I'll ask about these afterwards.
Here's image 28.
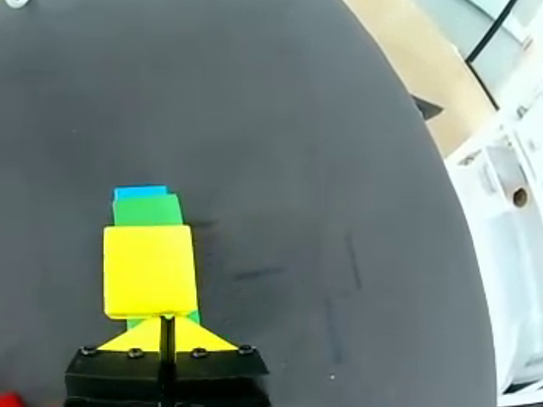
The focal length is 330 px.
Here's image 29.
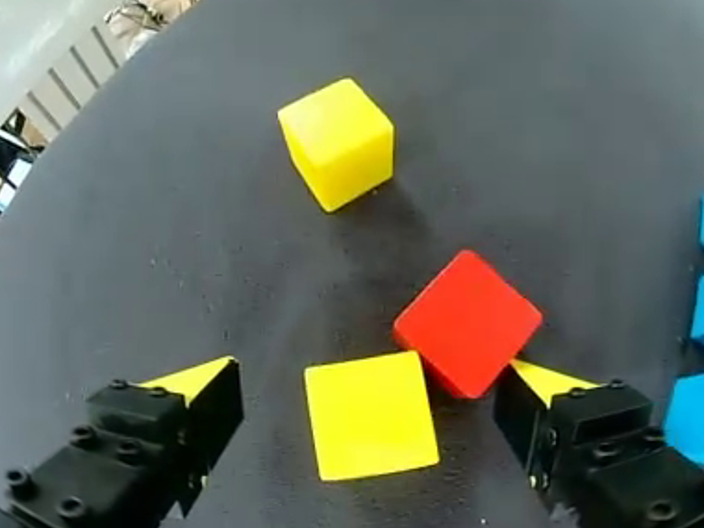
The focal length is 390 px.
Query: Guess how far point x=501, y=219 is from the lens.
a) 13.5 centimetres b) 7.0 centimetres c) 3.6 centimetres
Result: a)
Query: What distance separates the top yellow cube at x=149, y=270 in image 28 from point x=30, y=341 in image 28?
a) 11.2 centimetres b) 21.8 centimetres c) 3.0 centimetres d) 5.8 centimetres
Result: a)
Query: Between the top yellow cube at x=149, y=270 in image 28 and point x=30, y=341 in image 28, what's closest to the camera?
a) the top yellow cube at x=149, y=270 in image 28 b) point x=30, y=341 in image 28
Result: a)
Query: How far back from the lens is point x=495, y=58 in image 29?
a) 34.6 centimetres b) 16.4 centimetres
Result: b)
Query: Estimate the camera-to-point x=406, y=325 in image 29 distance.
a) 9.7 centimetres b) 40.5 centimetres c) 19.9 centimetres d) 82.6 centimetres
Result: a)
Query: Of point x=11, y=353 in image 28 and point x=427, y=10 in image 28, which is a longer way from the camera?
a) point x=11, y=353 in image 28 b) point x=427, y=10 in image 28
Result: b)
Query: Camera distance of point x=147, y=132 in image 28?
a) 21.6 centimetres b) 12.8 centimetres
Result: a)
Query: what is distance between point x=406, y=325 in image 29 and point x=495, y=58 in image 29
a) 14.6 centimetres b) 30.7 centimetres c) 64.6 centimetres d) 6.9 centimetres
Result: a)
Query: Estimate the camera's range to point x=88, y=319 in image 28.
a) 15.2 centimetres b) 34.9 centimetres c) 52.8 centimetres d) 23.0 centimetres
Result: a)
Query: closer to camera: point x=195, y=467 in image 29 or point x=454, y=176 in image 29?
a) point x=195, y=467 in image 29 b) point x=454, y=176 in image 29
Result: a)
